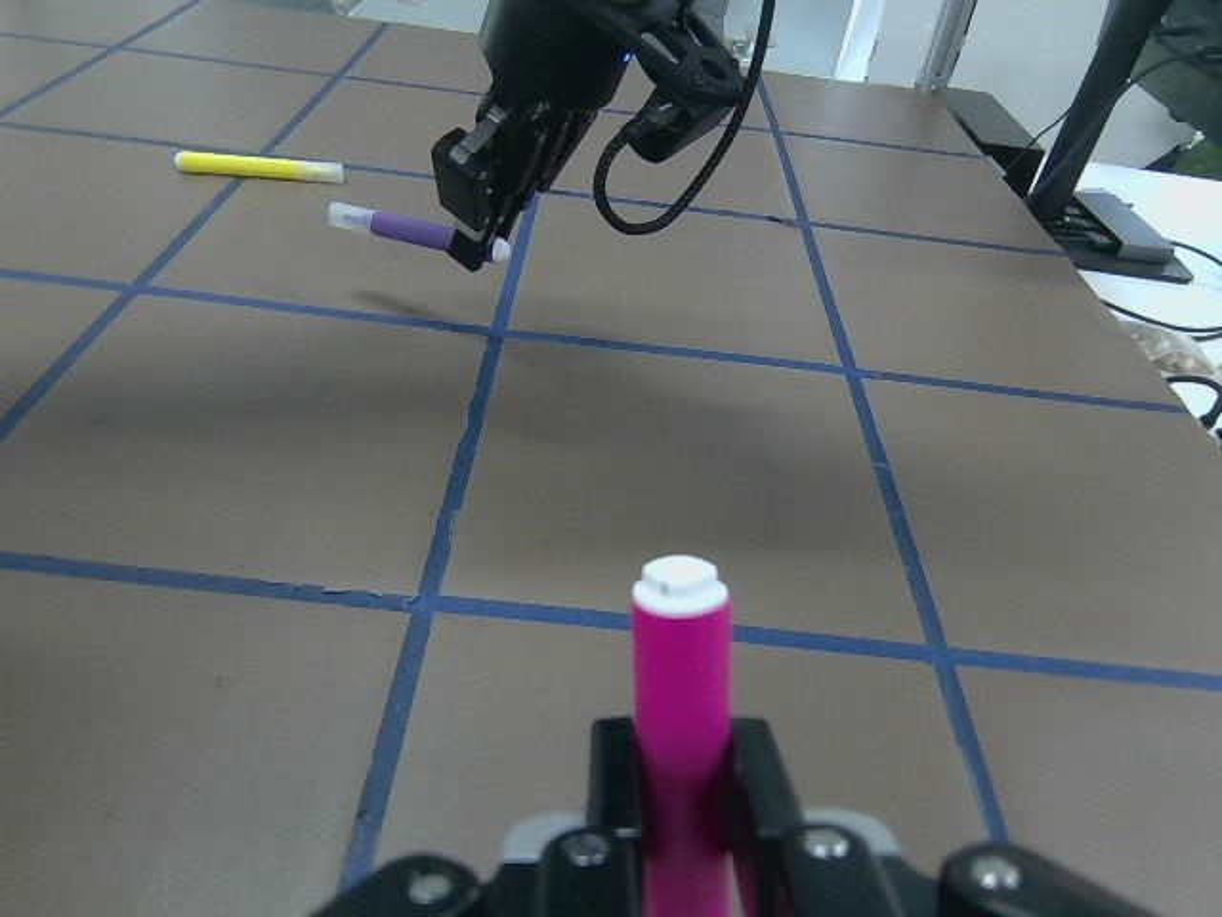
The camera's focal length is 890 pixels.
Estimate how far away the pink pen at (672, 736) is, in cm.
13.5
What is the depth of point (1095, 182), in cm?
118.0
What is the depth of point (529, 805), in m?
0.334
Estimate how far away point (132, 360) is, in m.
0.523
